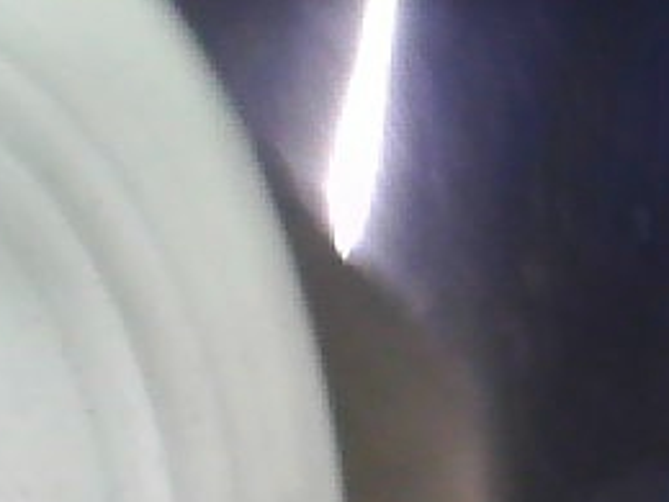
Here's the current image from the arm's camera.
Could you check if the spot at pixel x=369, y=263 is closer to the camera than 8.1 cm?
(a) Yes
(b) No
b
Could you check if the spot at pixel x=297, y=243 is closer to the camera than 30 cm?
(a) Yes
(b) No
a
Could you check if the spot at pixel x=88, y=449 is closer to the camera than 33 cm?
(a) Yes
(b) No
a
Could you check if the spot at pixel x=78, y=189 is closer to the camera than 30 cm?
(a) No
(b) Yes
b
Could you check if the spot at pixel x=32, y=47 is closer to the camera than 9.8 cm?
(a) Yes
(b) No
b
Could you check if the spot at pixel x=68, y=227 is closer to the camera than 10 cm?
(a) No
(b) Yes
a
